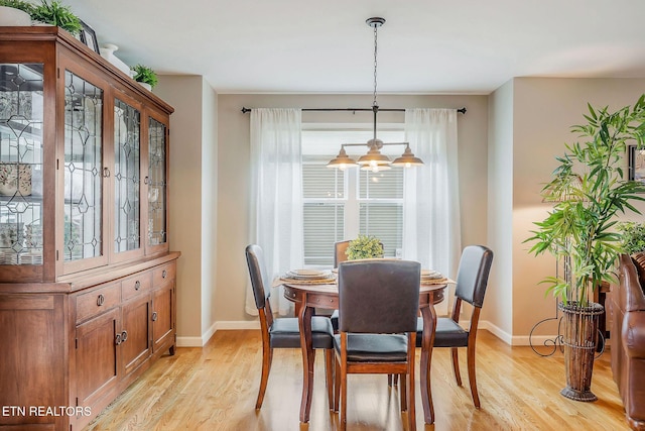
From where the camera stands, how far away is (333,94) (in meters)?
4.94

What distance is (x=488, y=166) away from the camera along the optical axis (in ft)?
16.1

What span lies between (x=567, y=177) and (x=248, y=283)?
10.6 feet

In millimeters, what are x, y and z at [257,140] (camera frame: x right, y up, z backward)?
(-710, 815, -4824)

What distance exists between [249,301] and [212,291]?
16.3 inches

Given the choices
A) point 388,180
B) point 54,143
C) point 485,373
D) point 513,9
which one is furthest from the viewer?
point 388,180

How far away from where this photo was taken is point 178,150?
4301mm

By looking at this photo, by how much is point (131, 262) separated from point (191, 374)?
1.04 m

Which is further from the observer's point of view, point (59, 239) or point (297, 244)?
point (297, 244)

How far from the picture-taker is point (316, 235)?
16.6ft

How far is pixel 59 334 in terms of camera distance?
2312 millimetres

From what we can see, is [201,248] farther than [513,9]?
Yes

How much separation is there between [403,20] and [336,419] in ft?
8.83

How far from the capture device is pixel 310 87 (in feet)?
15.4

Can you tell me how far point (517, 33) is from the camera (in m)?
3.30

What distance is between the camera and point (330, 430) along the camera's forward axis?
2.61 m

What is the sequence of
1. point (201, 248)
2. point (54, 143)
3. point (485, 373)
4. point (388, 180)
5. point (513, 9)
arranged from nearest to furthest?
point (54, 143), point (513, 9), point (485, 373), point (201, 248), point (388, 180)

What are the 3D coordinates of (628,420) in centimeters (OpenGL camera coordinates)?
(187, -125, -270)

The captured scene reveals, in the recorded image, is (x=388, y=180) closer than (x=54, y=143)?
No

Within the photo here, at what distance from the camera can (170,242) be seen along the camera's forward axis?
14.1ft

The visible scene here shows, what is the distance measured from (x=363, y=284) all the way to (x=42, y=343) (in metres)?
1.72

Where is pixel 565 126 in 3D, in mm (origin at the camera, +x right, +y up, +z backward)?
(2409, 878, -4371)

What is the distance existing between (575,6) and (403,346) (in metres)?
2.44
